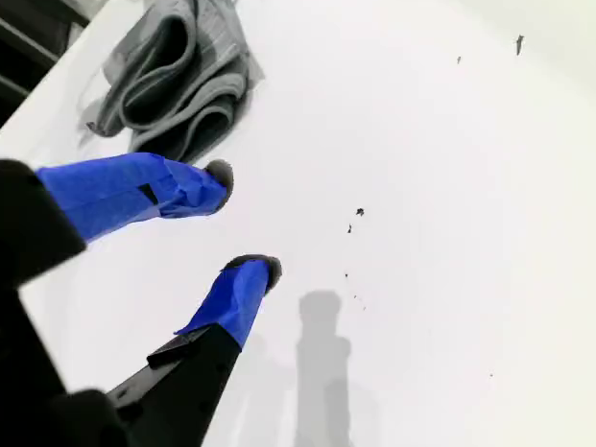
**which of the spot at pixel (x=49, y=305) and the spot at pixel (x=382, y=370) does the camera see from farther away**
spot at pixel (x=49, y=305)

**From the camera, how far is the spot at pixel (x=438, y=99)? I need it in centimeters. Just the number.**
18.4

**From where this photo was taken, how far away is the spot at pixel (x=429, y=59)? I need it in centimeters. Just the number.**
19.6

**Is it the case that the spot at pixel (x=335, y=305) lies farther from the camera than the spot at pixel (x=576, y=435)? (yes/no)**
Yes.

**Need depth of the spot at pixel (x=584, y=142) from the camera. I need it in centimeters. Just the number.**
14.3

